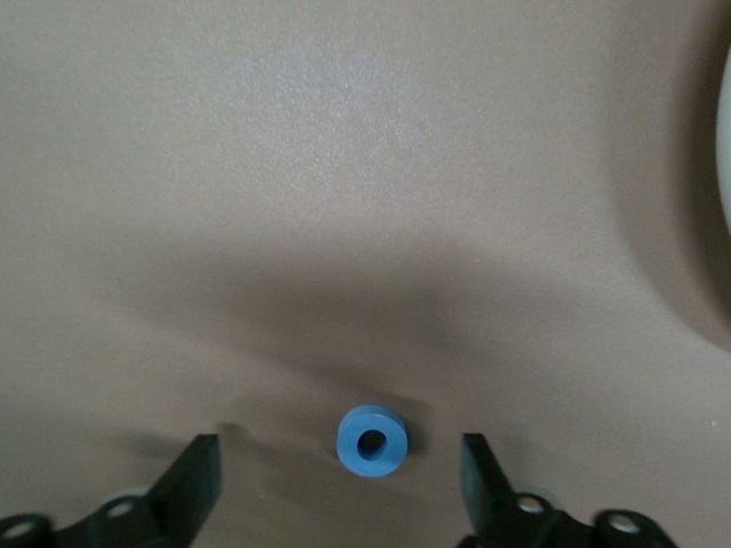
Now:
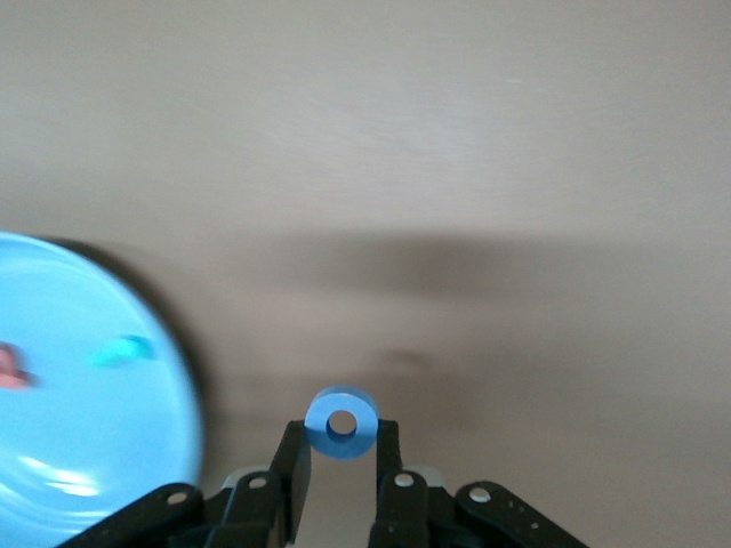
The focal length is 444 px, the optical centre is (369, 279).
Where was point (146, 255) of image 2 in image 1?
out of view
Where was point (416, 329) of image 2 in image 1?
[27, 168]
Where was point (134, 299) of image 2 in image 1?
out of view
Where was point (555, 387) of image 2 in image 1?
[220, 319]
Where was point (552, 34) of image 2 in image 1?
out of view
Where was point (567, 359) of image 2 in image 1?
[245, 280]
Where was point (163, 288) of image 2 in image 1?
out of view
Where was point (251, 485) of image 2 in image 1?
on the gripper
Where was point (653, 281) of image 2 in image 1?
[389, 199]
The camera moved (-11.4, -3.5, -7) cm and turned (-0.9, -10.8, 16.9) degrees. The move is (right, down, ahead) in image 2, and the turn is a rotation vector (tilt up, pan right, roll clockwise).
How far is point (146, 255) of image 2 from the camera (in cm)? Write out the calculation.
Same point in image 1: out of view, so can't triangulate
Depth: about 24.1 cm
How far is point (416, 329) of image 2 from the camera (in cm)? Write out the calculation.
Same point in image 1: (27, 168)
Lens distortion: small
Corrected for the turn = (27, 168) rotated by (0.9, 10.8, -16.9) degrees = (128, 255)
Shift in x = 128 - 416 = -288 px
Pixels from centre = 128 - 369 = -241 px
Depth = (focal length * move right - pixels from centre * move ahead) / shift = (444 * (-11.4) - (-241) * (-7)) / (-288) = (-5061.6 - 1687) / (-288) = -6748.6 / (-288) = 23.4 cm
